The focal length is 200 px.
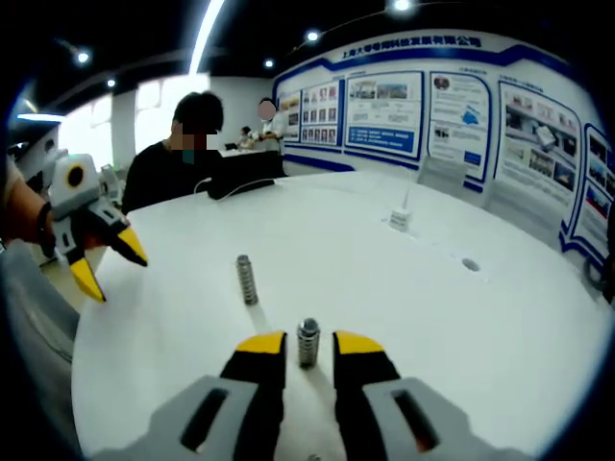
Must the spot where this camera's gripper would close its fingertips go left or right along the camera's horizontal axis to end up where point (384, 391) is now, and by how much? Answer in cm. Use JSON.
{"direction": "right", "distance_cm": 2.0}

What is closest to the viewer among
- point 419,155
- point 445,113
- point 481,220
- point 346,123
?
point 481,220

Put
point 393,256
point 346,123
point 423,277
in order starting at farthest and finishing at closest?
point 346,123 → point 393,256 → point 423,277

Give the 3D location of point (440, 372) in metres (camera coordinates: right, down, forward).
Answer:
(0.119, 0.123, 0.124)

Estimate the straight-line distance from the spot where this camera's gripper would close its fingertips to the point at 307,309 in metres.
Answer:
0.079

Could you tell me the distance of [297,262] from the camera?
277mm

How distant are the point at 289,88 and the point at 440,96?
3043mm

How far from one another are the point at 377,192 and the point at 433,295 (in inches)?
18.75

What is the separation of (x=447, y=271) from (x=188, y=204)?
0.629 m

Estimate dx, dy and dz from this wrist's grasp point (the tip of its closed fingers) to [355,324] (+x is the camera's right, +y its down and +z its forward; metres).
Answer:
(0.041, 0.025, 0.060)

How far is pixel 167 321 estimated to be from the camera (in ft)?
0.539

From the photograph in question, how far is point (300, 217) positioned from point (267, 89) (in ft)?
16.065

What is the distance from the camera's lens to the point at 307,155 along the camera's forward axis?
341.1cm

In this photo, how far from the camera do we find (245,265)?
0.180 metres

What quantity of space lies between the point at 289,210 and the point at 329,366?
35.5 cm

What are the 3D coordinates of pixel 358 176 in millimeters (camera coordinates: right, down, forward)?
(221, -280, 872)

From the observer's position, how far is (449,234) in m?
0.378

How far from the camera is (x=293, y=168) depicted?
12.864 ft

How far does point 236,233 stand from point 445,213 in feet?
1.847

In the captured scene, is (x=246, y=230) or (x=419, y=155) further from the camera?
(x=419, y=155)

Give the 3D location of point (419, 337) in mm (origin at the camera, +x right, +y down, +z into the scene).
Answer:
(110, 101, 164)

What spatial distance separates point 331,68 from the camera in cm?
228.5

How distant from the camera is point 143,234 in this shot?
0.330m

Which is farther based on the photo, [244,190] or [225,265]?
[244,190]

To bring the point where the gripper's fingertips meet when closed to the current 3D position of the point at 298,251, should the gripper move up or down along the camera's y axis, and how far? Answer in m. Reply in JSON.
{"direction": "up", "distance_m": 0.041}

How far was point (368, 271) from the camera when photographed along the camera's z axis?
0.264m
